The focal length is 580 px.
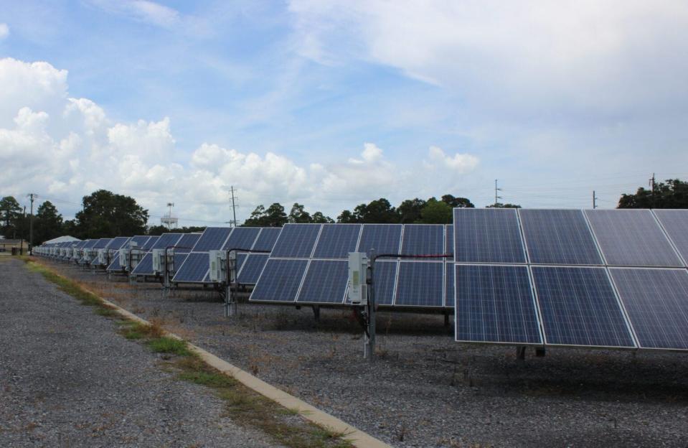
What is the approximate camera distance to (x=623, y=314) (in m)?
8.27

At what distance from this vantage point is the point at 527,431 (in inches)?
263

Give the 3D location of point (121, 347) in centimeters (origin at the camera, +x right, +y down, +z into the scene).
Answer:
(-445, 248, 1169)

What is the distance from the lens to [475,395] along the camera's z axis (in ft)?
27.2

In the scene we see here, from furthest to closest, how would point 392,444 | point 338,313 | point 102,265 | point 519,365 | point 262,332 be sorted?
point 102,265 > point 338,313 > point 262,332 > point 519,365 > point 392,444

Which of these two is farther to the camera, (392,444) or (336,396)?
(336,396)

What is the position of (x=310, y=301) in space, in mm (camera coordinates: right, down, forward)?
(-831, 1900, 14375)

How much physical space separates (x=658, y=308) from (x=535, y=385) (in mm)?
2088

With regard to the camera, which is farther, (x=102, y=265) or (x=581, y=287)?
(x=102, y=265)

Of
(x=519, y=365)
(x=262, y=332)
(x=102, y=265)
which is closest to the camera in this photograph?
(x=519, y=365)

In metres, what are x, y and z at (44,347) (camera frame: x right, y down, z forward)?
(-5.80, 2.40, 11.30)

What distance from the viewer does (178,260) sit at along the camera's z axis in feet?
92.9

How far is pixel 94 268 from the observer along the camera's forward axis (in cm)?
5238

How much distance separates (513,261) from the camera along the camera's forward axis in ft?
31.4

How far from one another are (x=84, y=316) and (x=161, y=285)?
1587cm

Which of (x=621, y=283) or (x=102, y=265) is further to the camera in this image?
(x=102, y=265)

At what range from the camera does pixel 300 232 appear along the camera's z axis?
1759cm

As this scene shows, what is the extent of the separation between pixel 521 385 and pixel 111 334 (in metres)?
9.30

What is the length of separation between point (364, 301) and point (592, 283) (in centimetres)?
401

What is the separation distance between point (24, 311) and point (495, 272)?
1481cm

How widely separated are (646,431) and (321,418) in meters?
3.74

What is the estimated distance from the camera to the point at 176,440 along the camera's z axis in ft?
19.7

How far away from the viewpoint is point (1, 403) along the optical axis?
721 cm
